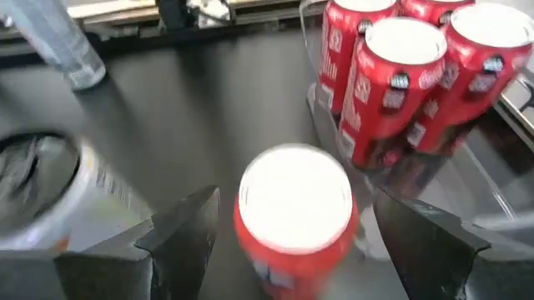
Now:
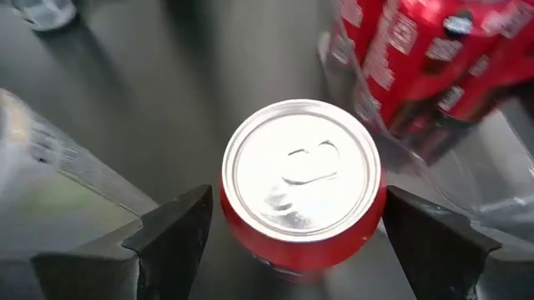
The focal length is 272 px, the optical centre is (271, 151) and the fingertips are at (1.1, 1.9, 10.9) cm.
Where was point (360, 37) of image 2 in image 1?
[337, 88]
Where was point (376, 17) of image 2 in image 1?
[348, 73]
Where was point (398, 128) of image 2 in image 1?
[375, 161]
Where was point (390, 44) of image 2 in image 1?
[355, 96]
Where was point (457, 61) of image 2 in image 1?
[405, 108]
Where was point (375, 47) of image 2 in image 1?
[347, 97]
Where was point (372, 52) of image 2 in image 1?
[346, 100]
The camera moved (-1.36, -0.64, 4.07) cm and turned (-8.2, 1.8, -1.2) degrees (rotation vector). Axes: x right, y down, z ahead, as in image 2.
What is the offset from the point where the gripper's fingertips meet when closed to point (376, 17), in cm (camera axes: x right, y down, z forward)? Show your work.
Same point in image 1: (348, 73)
Lens distortion: small
Without the rotation = (348, 73) rotated by (8.2, -1.8, 1.2) degrees = (345, 31)
Parallax in x = 345 - 376 = -31 px
Pixels from centre = 345 - 271 = 74 px
Depth = (focal length * move right - pixels from centre * move ahead) / parallax = (272 * (-1.36) - 74 * 4.07) / (-31) = (-369.92 - 301.18) / (-31) = -671.1 / (-31) = 21.6 cm
Right of the camera ≈ 8.5 cm
Down from the camera ≈ -10.8 cm
From the fingertips = (right, down, depth) - fingertips = (8.5, -10.8, 21.6) - (1.1, 1.9, 10.9) = (7.4, -12.7, 10.7) cm
Between the fingers? no
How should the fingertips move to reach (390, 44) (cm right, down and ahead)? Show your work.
Same point in image 1: (355, 96)
Lens distortion: small
Without the rotation = (355, 96) rotated by (8.2, -1.8, 1.2) degrees = (350, 56)
Parallax in x = 350 - 390 = -40 px
Pixels from centre = 350 - 271 = 79 px
Depth = (focal length * move right - pixels from centre * move ahead) / parallax = (272 * (-1.36) - 79 * 4.07) / (-40) = (-369.92 - 321.53) / (-40) = -691.45 / (-40) = 17.3 cm
Right of the camera ≈ 7.7 cm
Down from the camera ≈ -6.9 cm
From the fingertips = (right, down, depth) - fingertips = (7.7, -6.9, 17.3) - (1.1, 1.9, 10.9) = (6.6, -8.8, 6.4) cm
Between the fingers? no
